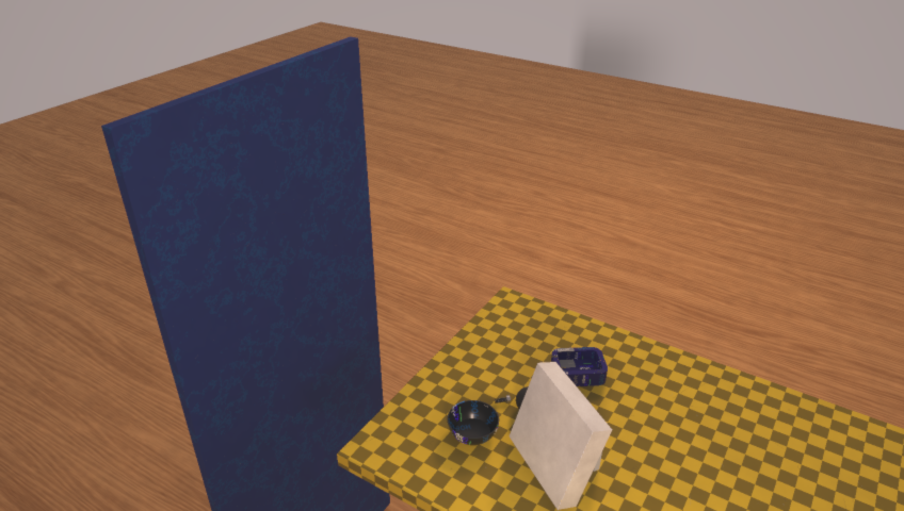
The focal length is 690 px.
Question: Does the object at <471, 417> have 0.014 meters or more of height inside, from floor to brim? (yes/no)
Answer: yes

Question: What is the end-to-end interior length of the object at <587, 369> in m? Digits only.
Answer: 0.070

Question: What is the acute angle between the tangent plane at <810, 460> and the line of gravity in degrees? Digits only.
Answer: 90

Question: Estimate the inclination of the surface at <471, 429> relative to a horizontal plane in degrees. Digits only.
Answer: 0

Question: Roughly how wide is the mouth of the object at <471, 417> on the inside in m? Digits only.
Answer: 0.077

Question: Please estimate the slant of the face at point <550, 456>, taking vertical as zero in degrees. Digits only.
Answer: 16

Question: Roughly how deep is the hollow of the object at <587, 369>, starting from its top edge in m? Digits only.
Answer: 0.020

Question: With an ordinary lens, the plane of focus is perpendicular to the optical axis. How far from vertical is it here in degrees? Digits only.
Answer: 33

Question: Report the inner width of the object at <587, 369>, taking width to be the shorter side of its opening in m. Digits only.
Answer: 0.050

